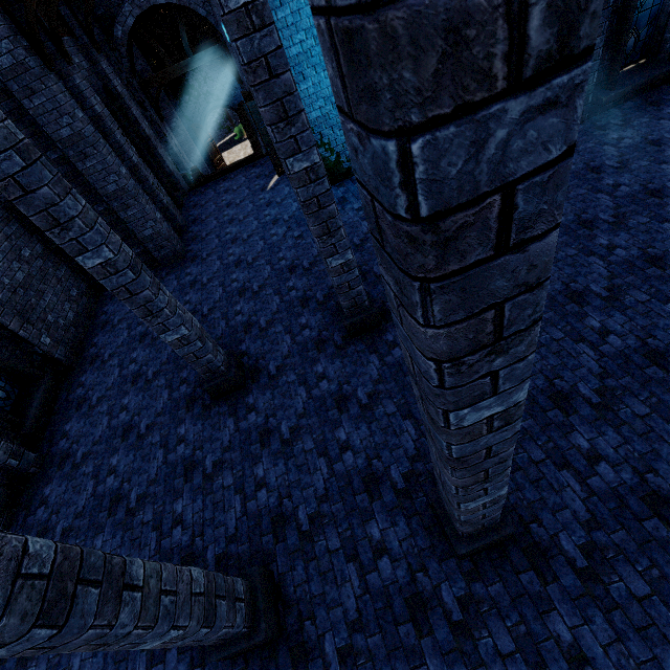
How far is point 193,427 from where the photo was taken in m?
6.63

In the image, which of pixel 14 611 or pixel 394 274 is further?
pixel 14 611

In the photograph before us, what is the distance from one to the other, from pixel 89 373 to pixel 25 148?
22.2ft

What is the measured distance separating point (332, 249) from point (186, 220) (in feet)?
35.0

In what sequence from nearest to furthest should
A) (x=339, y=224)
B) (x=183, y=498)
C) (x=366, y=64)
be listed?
(x=366, y=64) < (x=339, y=224) < (x=183, y=498)

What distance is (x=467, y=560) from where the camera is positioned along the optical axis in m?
4.03

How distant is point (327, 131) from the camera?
34.1ft

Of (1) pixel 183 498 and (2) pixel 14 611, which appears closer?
(2) pixel 14 611

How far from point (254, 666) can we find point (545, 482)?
422 cm

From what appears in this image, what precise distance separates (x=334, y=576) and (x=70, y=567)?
3169 mm

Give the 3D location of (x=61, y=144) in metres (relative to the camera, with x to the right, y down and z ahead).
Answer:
(-7.03, -4.88, 8.60)

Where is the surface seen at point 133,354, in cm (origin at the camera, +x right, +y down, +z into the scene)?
(-531, 51, 882)

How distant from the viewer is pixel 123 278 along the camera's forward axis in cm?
475

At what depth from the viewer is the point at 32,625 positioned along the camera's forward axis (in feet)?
6.32

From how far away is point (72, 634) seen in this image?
214 centimetres

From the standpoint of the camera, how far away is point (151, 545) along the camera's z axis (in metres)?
5.35

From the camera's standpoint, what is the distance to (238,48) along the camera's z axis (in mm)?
3514

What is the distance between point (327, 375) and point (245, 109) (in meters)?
24.2

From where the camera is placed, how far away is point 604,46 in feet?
26.8

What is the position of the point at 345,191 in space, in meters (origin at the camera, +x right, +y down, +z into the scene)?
(0.36, -4.75, 11.05)

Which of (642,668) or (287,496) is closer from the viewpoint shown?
(642,668)

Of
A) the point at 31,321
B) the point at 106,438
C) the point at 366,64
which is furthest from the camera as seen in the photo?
the point at 31,321

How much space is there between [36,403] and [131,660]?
6079mm
